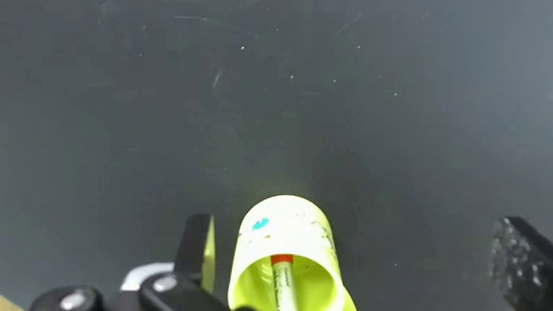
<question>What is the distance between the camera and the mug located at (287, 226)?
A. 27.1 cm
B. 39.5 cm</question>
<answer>B</answer>
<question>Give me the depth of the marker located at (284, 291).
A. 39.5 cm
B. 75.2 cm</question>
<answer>A</answer>
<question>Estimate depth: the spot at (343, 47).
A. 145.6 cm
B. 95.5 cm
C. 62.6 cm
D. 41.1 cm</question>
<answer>D</answer>
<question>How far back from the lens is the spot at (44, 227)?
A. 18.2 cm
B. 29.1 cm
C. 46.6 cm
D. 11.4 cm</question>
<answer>C</answer>
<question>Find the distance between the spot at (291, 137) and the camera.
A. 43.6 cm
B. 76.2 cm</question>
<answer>A</answer>
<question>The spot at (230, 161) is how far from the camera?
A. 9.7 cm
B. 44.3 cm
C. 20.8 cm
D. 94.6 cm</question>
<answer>B</answer>
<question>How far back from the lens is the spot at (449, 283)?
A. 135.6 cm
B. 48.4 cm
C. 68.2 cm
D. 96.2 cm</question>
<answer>B</answer>
